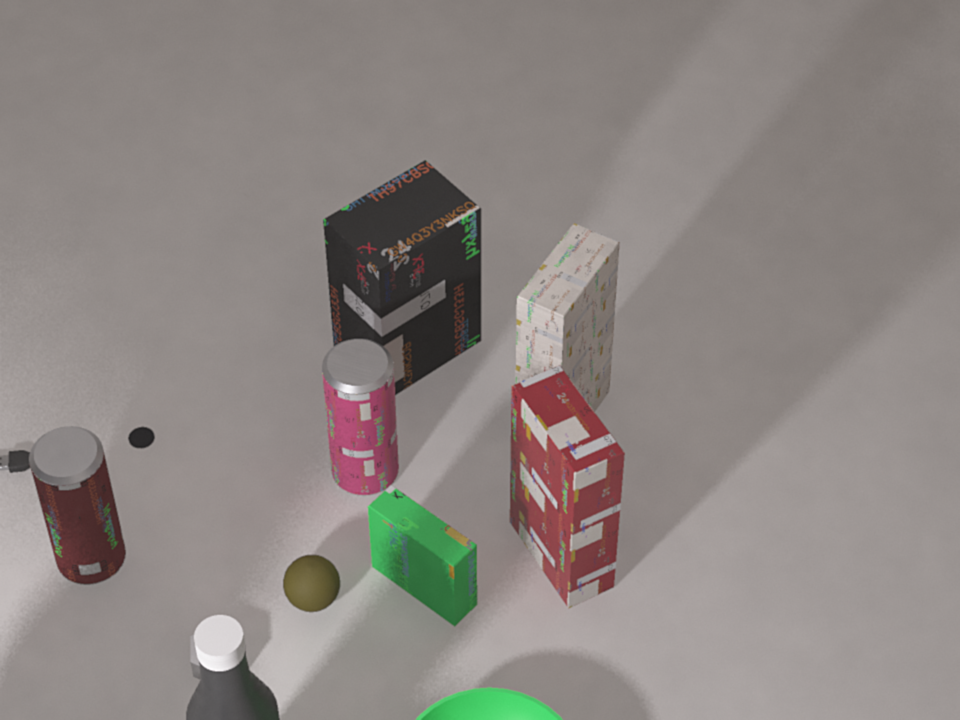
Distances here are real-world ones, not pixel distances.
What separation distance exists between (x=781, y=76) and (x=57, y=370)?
2.345 feet

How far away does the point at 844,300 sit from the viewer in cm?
181.8

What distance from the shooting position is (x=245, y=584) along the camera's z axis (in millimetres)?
1636

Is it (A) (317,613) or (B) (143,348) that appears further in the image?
(B) (143,348)

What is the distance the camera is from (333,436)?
5.388 feet

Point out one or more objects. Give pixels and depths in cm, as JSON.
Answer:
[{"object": "coin", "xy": [141, 437], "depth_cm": 172.4}, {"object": "can", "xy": [361, 416], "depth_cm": 160.8}]

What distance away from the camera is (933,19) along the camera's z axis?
204.4 cm

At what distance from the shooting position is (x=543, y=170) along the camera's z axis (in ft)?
6.290

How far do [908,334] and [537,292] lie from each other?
377 millimetres

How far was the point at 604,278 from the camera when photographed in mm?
1621

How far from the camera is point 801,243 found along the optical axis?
186.0 cm

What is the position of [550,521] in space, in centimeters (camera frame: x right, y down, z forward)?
(5.1, 11.8, 158.0)

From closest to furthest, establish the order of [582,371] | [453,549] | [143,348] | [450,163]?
[453,549], [582,371], [143,348], [450,163]

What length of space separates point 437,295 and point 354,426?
0.476 feet

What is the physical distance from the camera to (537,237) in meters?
1.865

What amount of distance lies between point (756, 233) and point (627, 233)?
0.111 m

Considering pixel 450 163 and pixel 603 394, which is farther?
pixel 450 163

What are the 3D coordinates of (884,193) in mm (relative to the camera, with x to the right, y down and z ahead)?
(354, -146, 1898)
